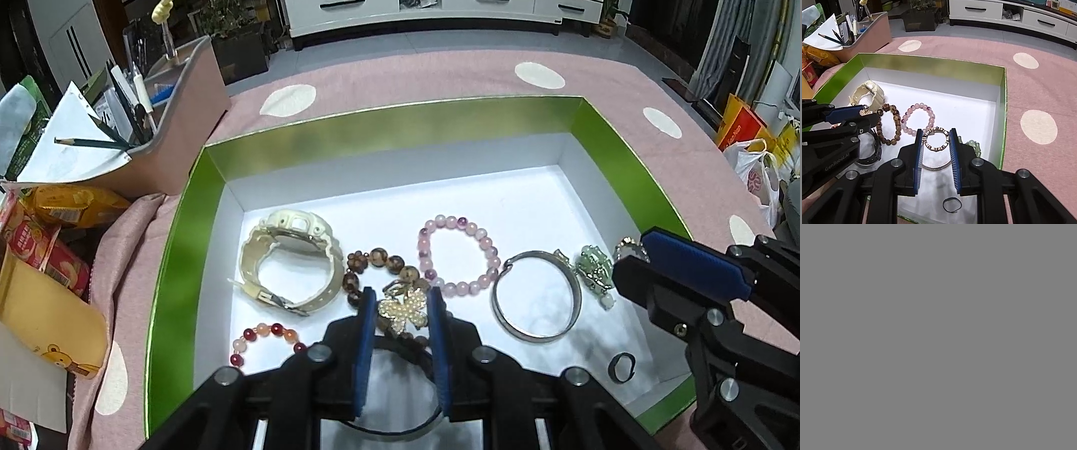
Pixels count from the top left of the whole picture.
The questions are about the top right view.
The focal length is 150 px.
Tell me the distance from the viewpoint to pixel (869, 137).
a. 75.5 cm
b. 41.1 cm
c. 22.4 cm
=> c.
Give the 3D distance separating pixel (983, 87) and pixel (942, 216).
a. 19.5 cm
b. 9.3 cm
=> a.
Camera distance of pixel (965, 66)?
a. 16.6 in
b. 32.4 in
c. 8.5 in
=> c.
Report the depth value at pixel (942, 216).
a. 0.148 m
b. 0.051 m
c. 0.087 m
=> a.
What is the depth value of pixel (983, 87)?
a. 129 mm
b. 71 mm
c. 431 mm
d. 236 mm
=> d.
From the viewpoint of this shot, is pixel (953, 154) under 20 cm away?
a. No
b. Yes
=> b.
